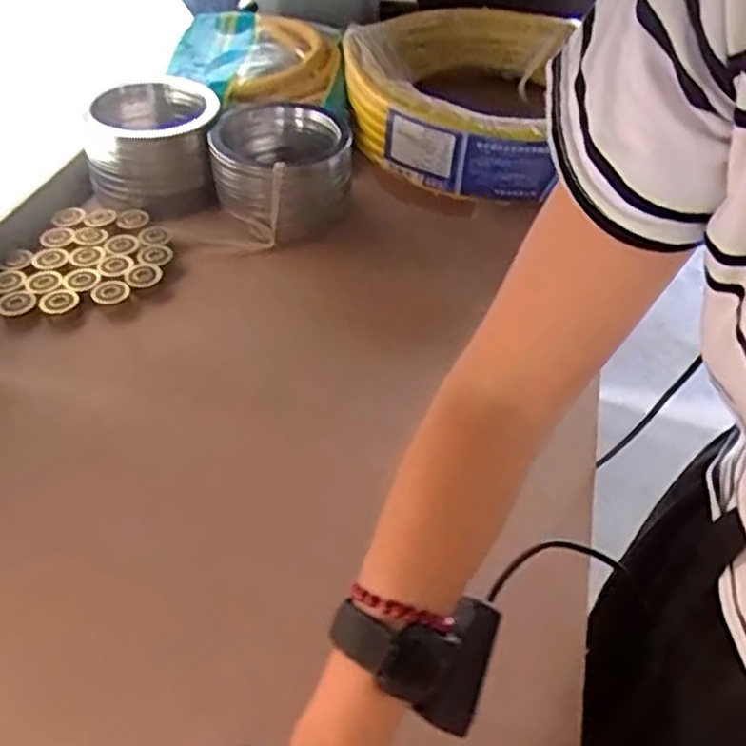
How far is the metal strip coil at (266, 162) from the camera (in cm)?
77.7
